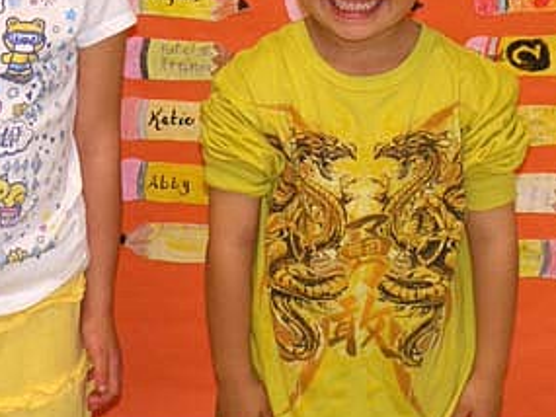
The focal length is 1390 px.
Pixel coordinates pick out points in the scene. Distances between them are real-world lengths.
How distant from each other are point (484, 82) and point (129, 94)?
22.5 inches

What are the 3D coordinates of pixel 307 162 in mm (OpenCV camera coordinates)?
(33, -52, 1589)

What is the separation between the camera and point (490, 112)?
1.61m

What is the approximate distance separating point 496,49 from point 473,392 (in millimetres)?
509

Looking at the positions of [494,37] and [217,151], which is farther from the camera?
[494,37]

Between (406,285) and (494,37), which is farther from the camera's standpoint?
(494,37)

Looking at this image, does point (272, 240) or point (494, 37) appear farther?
point (494, 37)

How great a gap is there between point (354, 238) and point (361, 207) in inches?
1.5

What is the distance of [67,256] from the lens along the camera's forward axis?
1.66 meters

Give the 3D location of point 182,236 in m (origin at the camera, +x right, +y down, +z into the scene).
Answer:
(-0.14, 0.04, 2.05)

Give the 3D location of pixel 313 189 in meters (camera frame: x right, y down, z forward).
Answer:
(0.04, -0.02, 1.60)

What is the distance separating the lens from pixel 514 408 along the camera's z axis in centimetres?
219

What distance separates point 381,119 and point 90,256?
0.41 meters

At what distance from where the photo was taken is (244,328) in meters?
1.68

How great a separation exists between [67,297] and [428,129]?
48 centimetres

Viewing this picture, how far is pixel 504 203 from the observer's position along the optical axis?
1.66 metres

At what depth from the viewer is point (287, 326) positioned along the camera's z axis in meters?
1.66

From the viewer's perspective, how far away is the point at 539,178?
205cm

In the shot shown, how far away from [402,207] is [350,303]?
13cm

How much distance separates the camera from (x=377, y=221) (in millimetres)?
1604

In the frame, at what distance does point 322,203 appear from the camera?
63.0 inches
